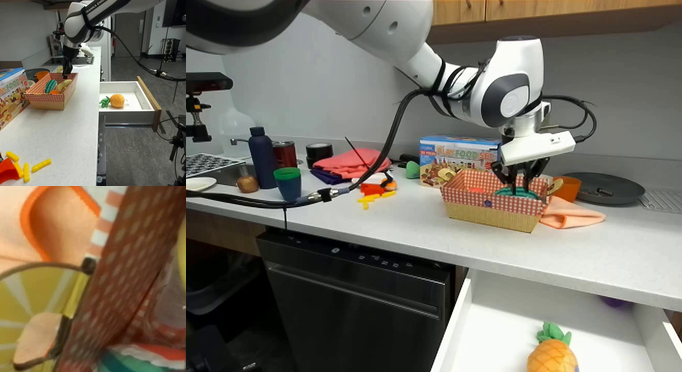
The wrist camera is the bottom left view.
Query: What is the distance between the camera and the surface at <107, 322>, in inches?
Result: The surface at <107, 322> sits about 8.7 inches away.
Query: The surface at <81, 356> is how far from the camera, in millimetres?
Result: Around 219 millimetres.
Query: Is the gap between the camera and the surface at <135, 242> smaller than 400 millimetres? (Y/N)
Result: Y
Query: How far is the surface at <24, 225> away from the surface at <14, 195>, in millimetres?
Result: 23 millimetres or so.
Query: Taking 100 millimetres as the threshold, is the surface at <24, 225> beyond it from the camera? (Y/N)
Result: Y
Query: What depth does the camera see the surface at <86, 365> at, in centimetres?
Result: Looks like 24.4 centimetres.
